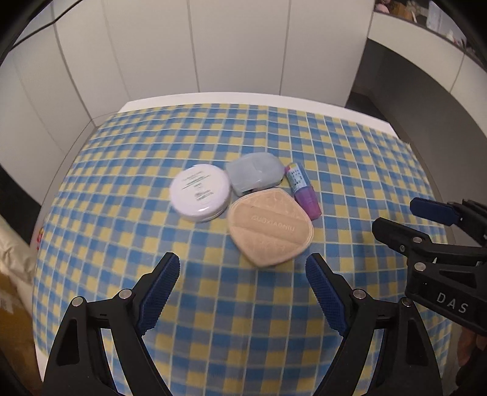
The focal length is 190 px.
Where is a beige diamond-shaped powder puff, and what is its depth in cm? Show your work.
Position in the image: (269, 227)
Endpoints: (248, 194), (290, 258)
Apparent size = sqrt((290 - 248)**2 + (258 - 194)**2) = 77 px
Physical size ~ 6.1 cm
Distance = focal length * physical size / apparent size = 190 * 6.1 / 77 = 15.1 cm
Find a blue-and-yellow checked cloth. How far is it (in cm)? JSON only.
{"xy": [237, 327], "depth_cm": 11.9}
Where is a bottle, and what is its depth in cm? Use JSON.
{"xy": [303, 191], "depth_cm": 15.9}
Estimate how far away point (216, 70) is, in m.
0.80
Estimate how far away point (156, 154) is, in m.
0.20
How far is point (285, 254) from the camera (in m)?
0.13
